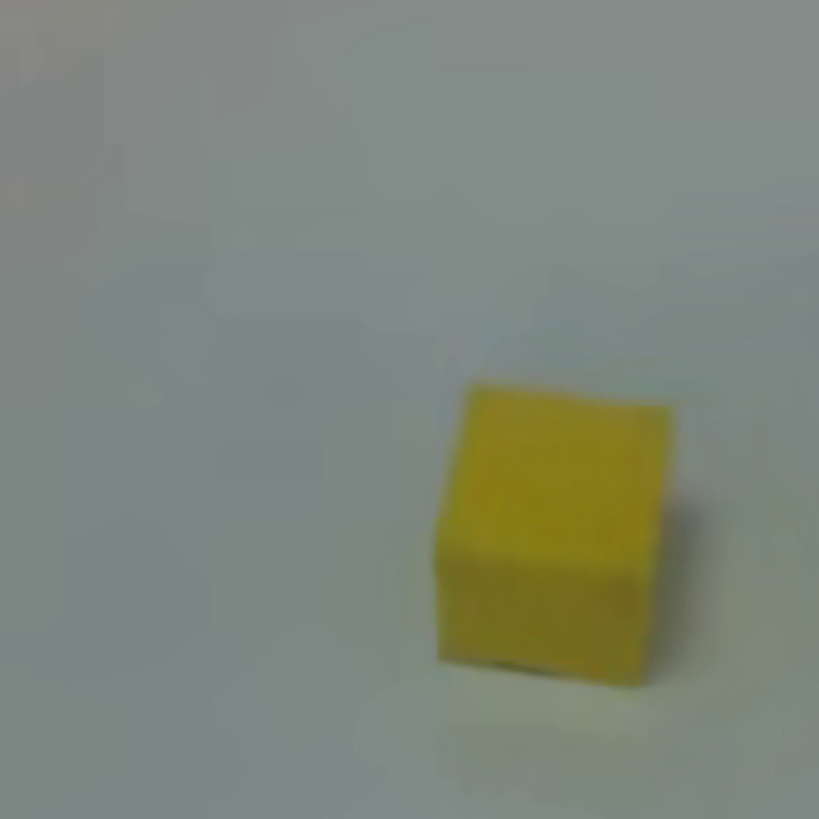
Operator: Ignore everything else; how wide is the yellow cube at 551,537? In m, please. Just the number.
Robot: 0.040
